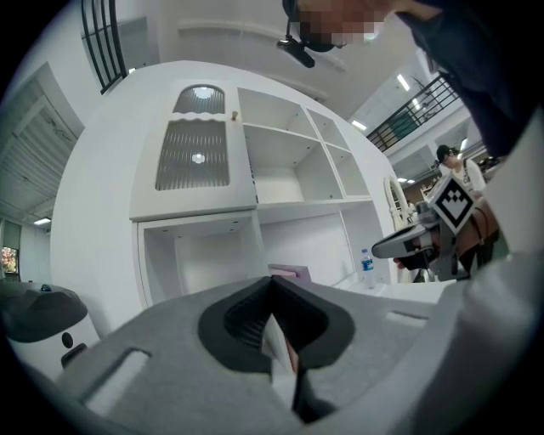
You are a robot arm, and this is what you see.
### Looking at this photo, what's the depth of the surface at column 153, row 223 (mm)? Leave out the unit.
219

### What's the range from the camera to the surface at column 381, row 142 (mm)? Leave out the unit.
3061

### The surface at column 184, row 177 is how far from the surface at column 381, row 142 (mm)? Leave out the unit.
5230

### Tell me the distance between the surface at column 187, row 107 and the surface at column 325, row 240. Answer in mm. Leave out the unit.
913

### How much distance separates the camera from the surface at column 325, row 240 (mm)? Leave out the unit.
725

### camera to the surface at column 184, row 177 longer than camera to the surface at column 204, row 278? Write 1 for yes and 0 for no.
0

